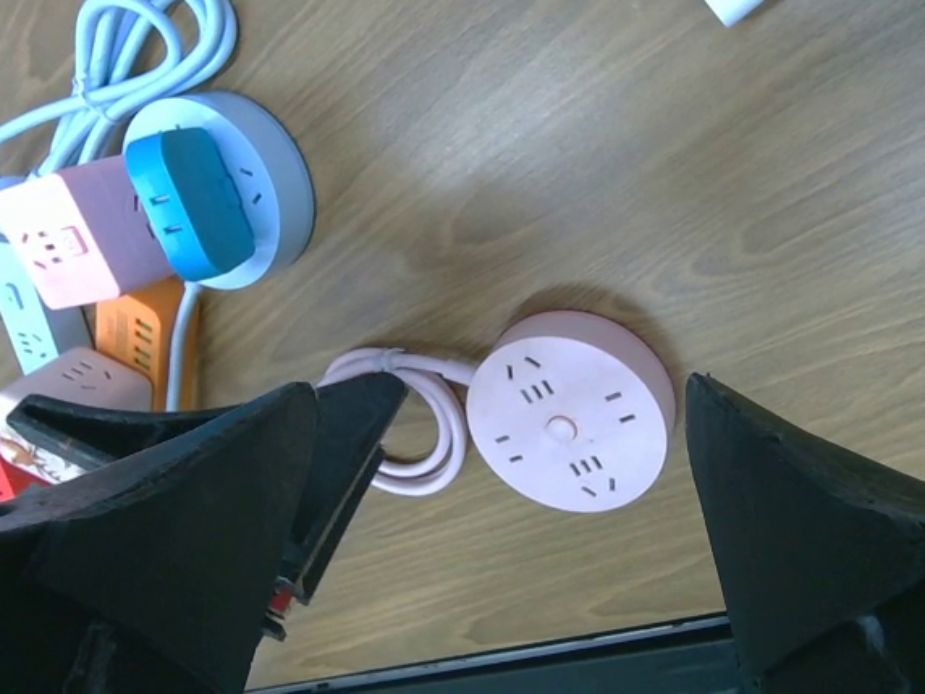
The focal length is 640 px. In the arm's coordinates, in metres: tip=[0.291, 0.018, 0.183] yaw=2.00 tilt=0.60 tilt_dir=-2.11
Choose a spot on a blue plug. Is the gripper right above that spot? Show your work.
Blue plug: pixel (185, 188)
Spot straight below the gripper: (638, 225)
Offset right in the image ~ -0.177 m
Offset up in the image ~ 0.022 m
Image right, in the arm's axes = (cos(yaw), sin(yaw)) = (cos(2.00), sin(2.00)) = (-0.416, 0.909)
Image up, in the arm's axes = (-sin(yaw), cos(yaw)) = (-0.909, -0.416)
Move = offset right * image right + offset up * image up = -0.177 * (-0.416, 0.909) + 0.022 * (-0.909, -0.416) = (0.054, -0.170) m
Target = tip + move = (0.291, 0.018) + (0.054, -0.170) = (0.345, -0.152) m
Distance to move = sqrt(0.054**2 + (-0.170)**2) = 0.178 m
Lined up (within 0.02 m)? 0.178 >= 0.02, so no
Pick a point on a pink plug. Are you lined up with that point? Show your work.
Pink plug: pixel (76, 228)
Spot straight below the gripper: (638, 225)
Offset right in the image ~ -0.227 m
Offset up in the image ~ 0.005 m
Image right, in the arm's axes = (cos(yaw), sin(yaw)) = (cos(2.00), sin(2.00)) = (-0.416, 0.909)
Image up, in the arm's axes = (-sin(yaw), cos(yaw)) = (-0.909, -0.416)
Move = offset right * image right + offset up * image up = -0.227 * (-0.416, 0.909) + 0.005 * (-0.909, -0.416) = (0.090, -0.208) m
Target = tip + move = (0.291, 0.018) + (0.090, -0.208) = (0.381, -0.190) m
Distance to move = sqrt(0.090**2 + (-0.208)**2) = 0.227 m
Lined up (within 0.02 m)? 0.227 >= 0.02, so no
